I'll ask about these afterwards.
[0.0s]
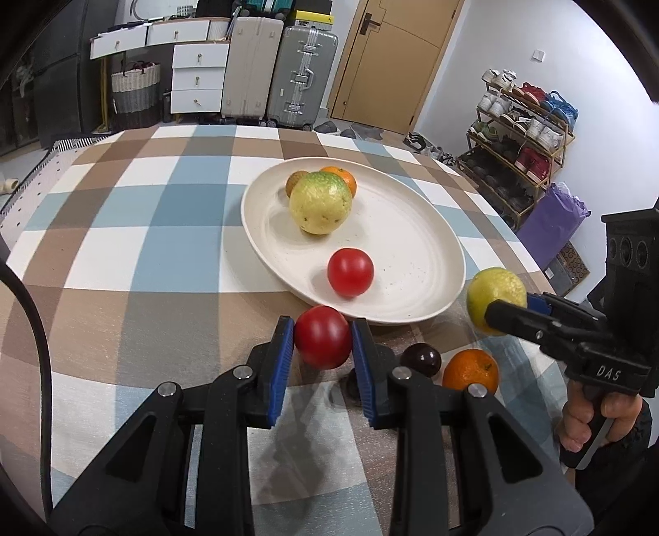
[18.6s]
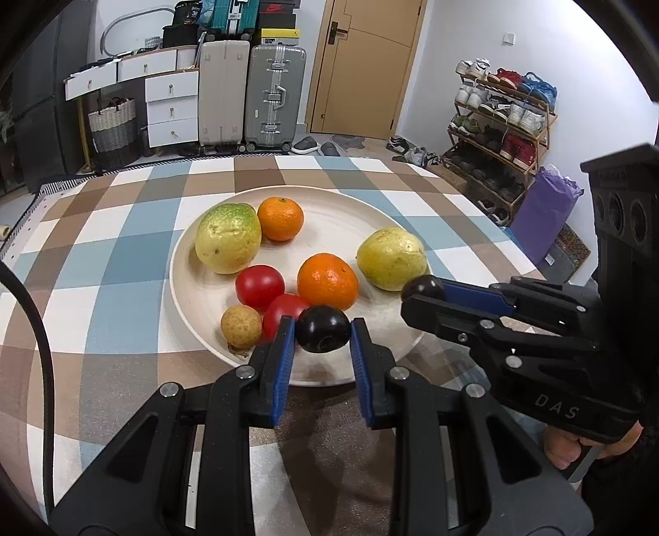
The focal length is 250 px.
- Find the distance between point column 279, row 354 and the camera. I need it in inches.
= 4
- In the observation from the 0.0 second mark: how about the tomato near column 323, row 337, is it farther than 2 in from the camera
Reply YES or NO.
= YES
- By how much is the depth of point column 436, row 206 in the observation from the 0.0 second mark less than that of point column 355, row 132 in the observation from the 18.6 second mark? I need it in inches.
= 66
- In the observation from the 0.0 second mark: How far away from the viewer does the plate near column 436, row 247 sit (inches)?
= 9
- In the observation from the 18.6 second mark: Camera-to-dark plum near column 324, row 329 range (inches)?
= 4
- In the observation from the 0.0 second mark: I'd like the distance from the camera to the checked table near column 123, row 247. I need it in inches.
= 6
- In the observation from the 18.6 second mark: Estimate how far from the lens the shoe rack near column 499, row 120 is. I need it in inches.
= 37
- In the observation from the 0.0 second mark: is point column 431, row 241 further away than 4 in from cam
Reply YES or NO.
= YES
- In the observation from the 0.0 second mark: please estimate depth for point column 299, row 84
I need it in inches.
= 48
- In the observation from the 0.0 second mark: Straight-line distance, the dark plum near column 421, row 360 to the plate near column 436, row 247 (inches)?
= 5
